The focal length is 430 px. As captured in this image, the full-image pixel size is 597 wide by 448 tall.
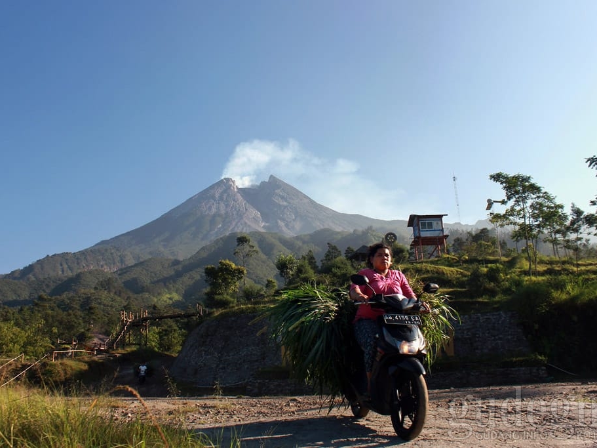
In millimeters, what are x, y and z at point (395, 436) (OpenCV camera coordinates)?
(851, 1860, 3761)

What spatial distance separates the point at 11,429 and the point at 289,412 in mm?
3986

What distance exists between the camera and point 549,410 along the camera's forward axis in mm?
4495

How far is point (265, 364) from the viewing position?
25.8 m

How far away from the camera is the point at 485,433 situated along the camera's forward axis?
3.67 m

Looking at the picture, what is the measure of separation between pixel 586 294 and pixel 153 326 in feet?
165

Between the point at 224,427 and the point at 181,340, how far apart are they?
143 feet

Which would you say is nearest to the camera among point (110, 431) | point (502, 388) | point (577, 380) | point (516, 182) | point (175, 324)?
point (110, 431)

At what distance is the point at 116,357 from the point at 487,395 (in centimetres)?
3261

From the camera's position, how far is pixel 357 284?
13.5 ft

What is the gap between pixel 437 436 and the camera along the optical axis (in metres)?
3.65

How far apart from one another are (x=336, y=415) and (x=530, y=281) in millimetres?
24329

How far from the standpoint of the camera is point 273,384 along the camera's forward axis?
1980cm

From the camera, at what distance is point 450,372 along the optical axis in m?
17.3

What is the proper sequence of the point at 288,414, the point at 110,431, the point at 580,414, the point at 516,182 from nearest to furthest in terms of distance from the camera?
1. the point at 110,431
2. the point at 580,414
3. the point at 288,414
4. the point at 516,182

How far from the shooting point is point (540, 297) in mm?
19699

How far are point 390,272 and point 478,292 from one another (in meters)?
24.2

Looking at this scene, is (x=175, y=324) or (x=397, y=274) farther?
(x=175, y=324)

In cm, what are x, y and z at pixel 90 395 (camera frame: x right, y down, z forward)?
(-185, 153, 392)

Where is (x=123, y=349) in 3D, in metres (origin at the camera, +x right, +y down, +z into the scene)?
(-15.10, 10.84, 37.98)

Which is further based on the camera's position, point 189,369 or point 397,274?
point 189,369

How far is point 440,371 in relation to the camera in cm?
1763

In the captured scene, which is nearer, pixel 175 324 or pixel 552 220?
pixel 552 220
